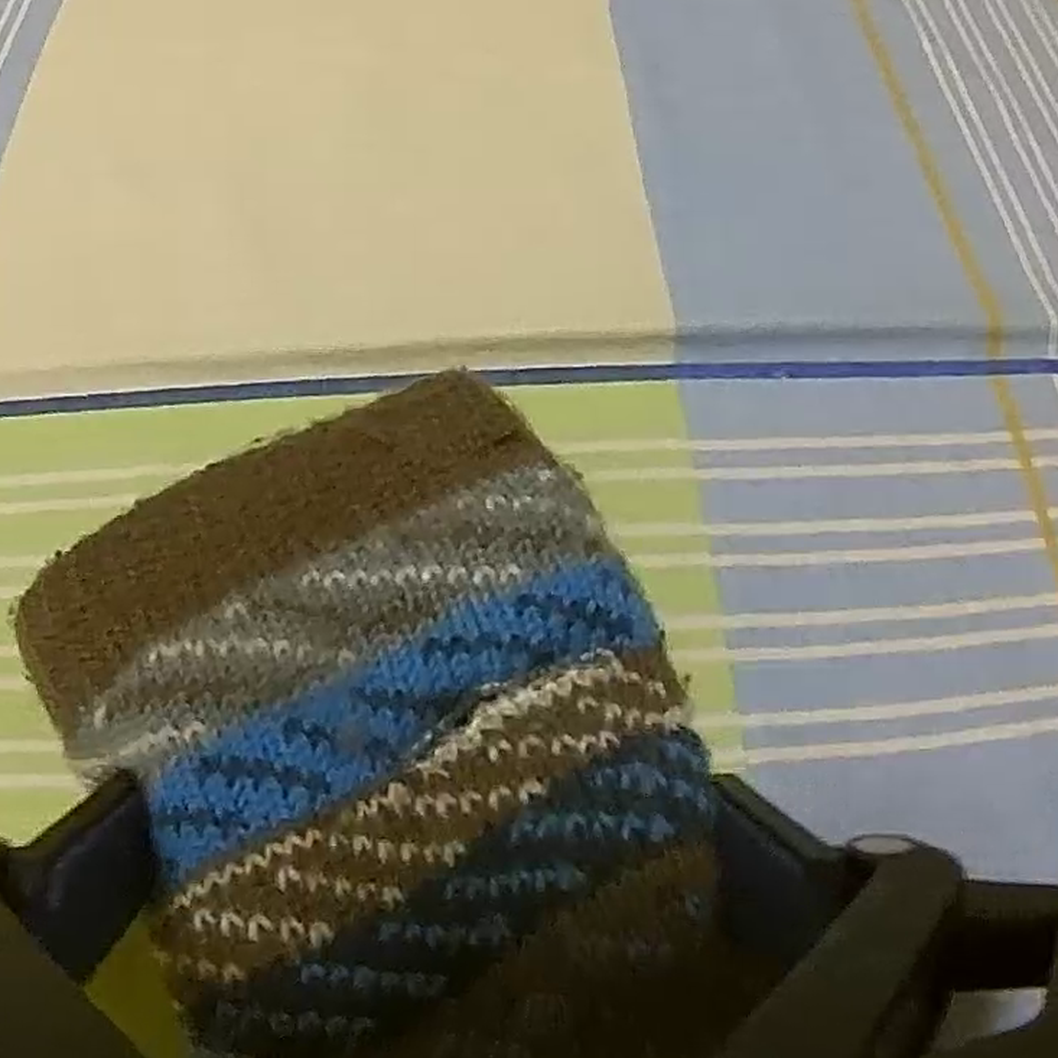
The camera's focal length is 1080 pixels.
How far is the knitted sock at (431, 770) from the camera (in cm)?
13.9
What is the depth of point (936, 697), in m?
0.169
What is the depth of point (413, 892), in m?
0.126
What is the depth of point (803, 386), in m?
0.196
